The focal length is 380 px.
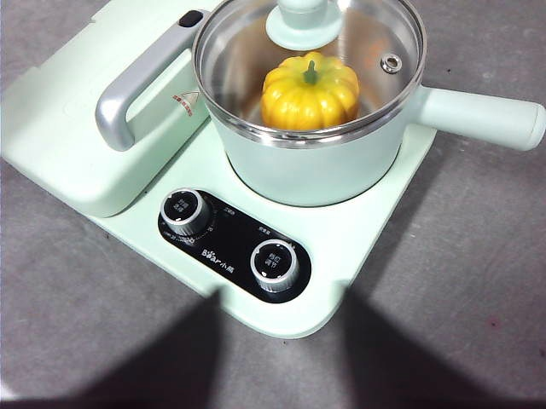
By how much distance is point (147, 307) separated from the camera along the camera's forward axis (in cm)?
33.7

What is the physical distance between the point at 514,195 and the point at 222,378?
0.299m

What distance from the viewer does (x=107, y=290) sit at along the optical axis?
34.9cm

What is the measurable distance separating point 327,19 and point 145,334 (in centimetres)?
28.1

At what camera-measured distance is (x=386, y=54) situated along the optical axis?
0.267m

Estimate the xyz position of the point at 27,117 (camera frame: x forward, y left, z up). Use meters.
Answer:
(0.339, 0.221, 0.076)

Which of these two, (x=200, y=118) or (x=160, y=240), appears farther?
(x=200, y=118)

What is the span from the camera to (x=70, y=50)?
383 mm

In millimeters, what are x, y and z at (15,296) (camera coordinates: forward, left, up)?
(355, 243, -86)

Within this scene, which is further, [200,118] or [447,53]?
[447,53]

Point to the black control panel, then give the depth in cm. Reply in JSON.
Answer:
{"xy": [235, 247], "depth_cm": 29.4}

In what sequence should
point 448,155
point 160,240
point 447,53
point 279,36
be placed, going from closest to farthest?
point 279,36, point 160,240, point 448,155, point 447,53

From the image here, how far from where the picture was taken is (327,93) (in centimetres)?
29.0

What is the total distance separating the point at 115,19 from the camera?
0.399 m

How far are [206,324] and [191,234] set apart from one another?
21.3cm

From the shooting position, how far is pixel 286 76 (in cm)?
30.1

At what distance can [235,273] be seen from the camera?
0.931 feet

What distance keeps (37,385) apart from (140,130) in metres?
0.226
